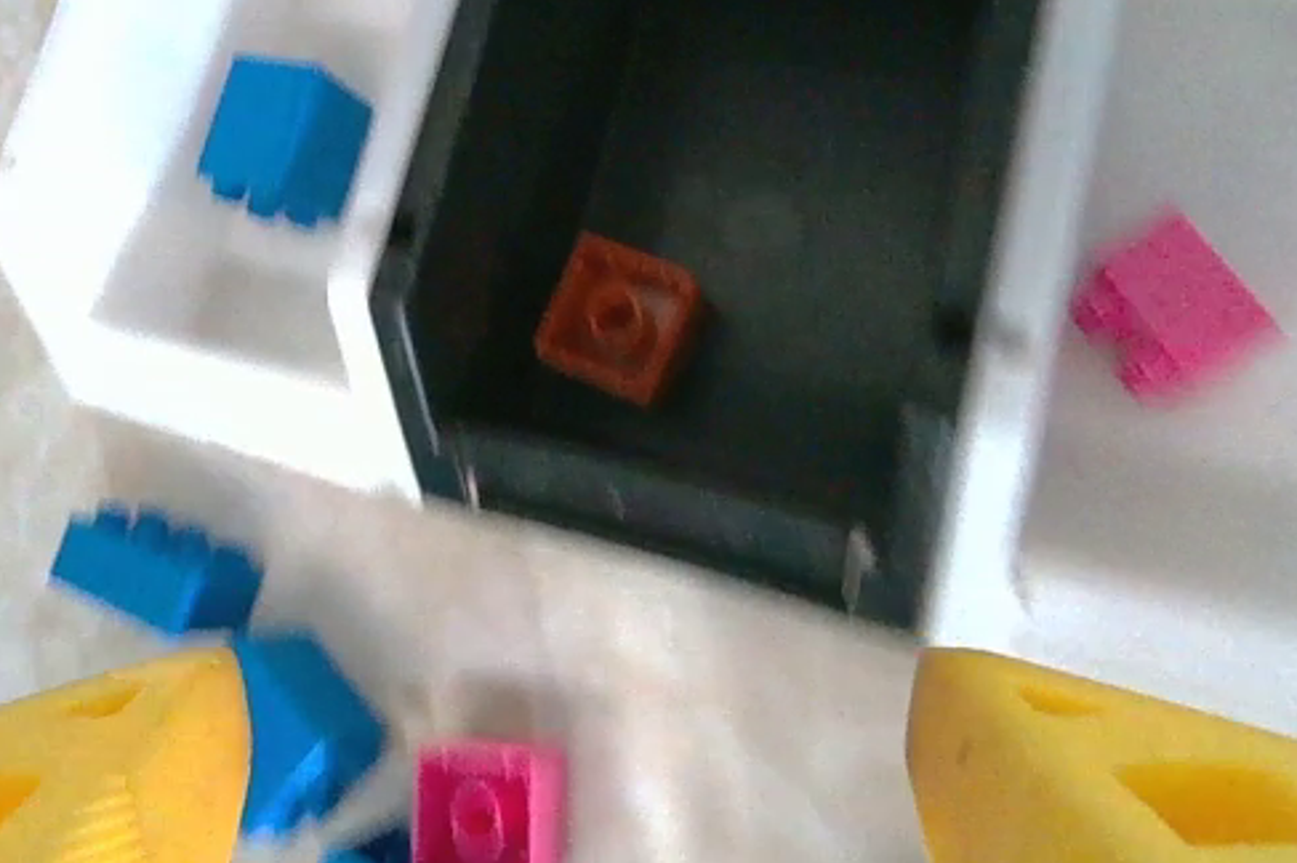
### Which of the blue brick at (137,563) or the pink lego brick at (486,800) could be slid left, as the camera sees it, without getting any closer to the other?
The blue brick.

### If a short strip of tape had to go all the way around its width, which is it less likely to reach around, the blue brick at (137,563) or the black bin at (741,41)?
The black bin.

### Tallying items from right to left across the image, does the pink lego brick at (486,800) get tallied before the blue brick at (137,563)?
Yes.

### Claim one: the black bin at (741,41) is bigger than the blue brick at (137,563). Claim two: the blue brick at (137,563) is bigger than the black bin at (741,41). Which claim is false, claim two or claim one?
Claim two.

